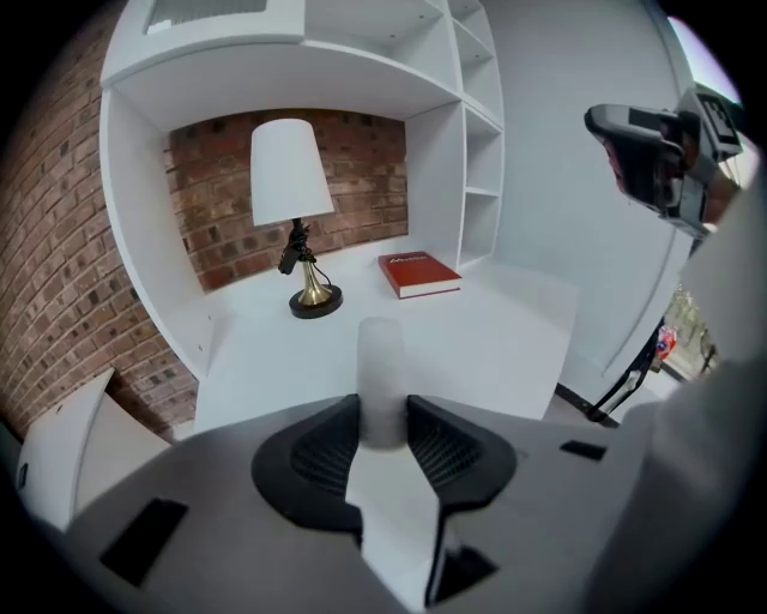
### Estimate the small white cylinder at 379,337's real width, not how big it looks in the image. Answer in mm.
30 mm

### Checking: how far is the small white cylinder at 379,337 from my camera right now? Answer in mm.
121 mm

